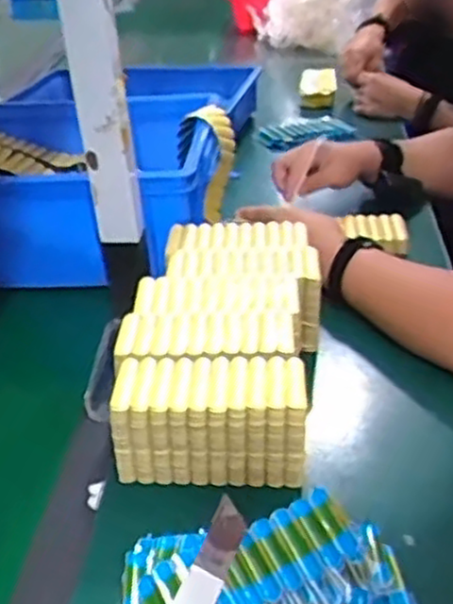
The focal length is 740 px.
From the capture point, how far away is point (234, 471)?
607 mm

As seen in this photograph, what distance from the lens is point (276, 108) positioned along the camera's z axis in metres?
2.155

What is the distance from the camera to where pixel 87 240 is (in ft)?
2.878

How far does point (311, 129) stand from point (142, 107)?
400 millimetres

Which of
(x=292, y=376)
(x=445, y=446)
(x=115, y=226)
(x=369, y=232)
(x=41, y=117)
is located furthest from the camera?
(x=41, y=117)

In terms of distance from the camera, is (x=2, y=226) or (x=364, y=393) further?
(x=2, y=226)

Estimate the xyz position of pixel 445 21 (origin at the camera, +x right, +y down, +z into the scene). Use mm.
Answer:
(249, -318, 868)

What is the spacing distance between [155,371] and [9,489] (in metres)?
0.377

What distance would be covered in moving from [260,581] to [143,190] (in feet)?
1.608

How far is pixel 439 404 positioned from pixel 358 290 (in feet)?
0.539

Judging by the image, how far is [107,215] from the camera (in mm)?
772

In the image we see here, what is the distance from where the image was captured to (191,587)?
0.341 metres

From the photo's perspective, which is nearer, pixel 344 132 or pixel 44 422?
pixel 44 422

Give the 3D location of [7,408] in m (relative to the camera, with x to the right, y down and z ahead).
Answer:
(-0.284, 0.138, 0.947)

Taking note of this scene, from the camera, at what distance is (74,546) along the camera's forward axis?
22.91 inches

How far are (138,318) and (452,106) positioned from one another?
969 mm

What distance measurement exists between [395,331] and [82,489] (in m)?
0.365

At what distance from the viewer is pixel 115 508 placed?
1.979 feet

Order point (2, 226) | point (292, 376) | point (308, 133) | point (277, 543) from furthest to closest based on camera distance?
point (308, 133) → point (2, 226) → point (292, 376) → point (277, 543)

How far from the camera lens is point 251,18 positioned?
7.172 ft

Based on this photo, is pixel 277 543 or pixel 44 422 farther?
pixel 44 422

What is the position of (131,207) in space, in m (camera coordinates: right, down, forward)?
(-0.098, -0.097, 0.774)

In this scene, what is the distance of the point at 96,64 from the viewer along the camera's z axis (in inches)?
27.52
